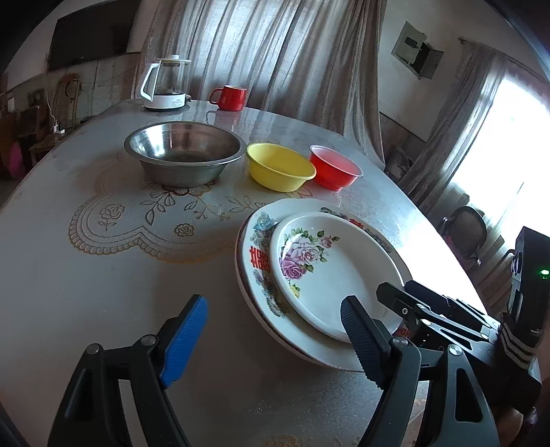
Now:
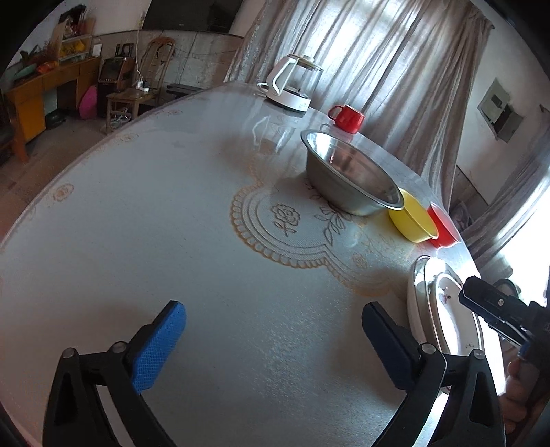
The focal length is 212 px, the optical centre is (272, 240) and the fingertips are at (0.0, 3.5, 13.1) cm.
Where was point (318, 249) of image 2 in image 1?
[134, 232]
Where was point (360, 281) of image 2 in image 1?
[179, 250]
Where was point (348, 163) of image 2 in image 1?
[188, 140]
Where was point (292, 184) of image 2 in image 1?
[130, 182]
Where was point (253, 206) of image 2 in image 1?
[87, 214]
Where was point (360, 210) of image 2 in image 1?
[196, 180]
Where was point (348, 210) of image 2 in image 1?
[184, 185]
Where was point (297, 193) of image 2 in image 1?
[131, 189]
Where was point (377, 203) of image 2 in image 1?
[207, 168]
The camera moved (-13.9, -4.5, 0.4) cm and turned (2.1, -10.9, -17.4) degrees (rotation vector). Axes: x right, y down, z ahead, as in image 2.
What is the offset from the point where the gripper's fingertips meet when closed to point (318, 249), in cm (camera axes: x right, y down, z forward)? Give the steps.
In image 1: (134, 232)
Lens distortion: too large to triangulate
Depth ~ 19.9 cm
Right of the camera = (x - centre x) * depth / focal length = (318 - 272) * 19.9 / 212 = 4.3 cm
Down from the camera = (y - centre y) * depth / focal length = (249 - 240) * 19.9 / 212 = 0.8 cm
Offset = (right, down, depth) - fingertips = (4.3, 0.8, 19.9) - (0.0, 3.5, 13.1) = (4.3, -2.7, 6.8) cm
Is that point where the fingertips would close? no
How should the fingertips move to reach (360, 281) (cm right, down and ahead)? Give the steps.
In image 1: (179, 250)
Lens distortion: too large to triangulate
Depth ~ 19.4 cm
Right of the camera ~ 8.6 cm
Down from the camera ~ 4.0 cm
Offset = (right, down, depth) - fingertips = (8.6, 4.0, 19.4) - (0.0, 3.5, 13.1) = (8.6, 0.5, 6.3) cm
Is that point where the fingertips would close? no
